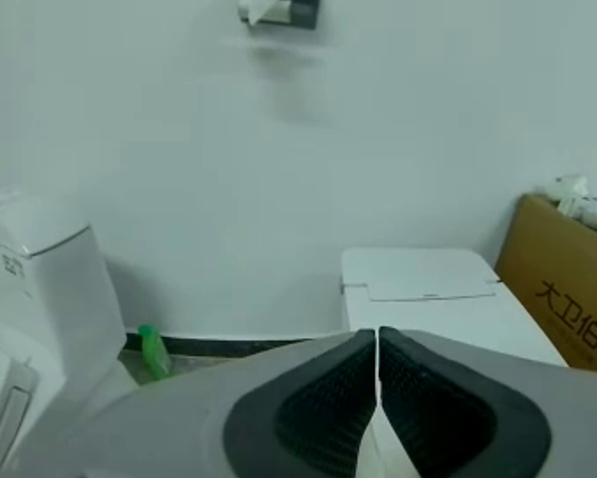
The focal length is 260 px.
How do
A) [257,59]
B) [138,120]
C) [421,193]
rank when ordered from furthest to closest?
[421,193] → [138,120] → [257,59]

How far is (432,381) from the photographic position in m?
0.07

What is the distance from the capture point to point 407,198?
67.8 centimetres

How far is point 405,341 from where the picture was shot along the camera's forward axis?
9.4 cm

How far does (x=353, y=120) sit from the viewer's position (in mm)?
580

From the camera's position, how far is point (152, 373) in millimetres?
849

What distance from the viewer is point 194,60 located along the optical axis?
52.0 centimetres

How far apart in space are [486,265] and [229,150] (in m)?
0.71

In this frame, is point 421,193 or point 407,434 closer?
point 407,434

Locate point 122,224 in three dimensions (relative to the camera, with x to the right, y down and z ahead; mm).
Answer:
(-500, -27, 726)

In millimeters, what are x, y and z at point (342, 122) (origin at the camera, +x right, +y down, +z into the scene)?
(97, -274, 583)

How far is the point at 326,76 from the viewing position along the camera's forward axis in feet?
1.74

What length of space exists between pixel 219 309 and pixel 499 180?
38.12 inches

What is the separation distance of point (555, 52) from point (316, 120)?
0.76 m

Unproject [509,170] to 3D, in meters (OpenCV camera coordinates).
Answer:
(0.635, -0.197, 0.625)

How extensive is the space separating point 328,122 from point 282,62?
173 millimetres

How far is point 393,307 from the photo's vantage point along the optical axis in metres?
0.49

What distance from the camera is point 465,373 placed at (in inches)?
2.61

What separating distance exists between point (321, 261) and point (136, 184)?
0.54m

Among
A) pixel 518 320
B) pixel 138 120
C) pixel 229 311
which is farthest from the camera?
pixel 229 311

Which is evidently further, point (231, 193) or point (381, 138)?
point (231, 193)

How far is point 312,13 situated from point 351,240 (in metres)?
0.57

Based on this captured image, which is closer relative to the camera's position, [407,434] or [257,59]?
[407,434]
